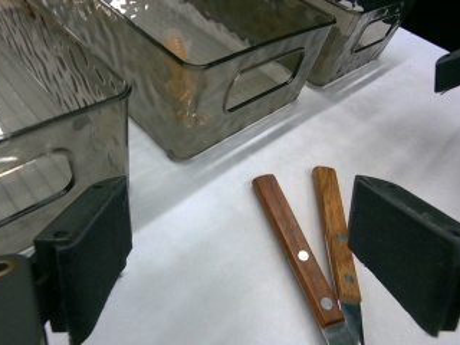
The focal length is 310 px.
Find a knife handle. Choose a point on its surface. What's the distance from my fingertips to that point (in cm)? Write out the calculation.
Where the fingertips would meet: pixel (242, 193), depth: about 11.4 cm
Knife handle: pixel (275, 206), depth: about 19.6 cm
Ahead = object depth - fingertip depth = 19.6 - 11.4 = 8.2 cm
Right of the fingertips: about 2.8 cm
Down from the fingertips: about 1.4 cm
Distance = sqrt(ahead^2 + right^2 + down^2) = sqrt(8.2^2 + 2.8^2 + 1.4^2) = 8.8 cm
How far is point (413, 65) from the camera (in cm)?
39.6
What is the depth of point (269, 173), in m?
0.229
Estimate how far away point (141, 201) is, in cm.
19.4
